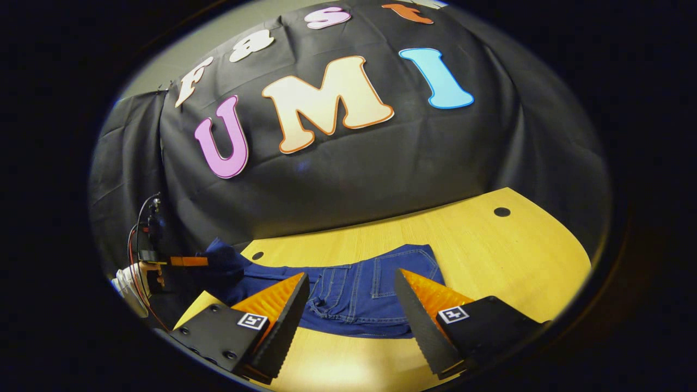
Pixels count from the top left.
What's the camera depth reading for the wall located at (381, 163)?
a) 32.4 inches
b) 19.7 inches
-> b)
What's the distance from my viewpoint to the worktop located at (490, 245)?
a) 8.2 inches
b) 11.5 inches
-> b)
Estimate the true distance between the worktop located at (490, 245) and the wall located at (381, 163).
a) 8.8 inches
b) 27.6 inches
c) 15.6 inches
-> c)
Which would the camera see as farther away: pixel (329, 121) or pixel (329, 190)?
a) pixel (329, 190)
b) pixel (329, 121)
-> a)
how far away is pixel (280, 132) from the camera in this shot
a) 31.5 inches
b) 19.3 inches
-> b)
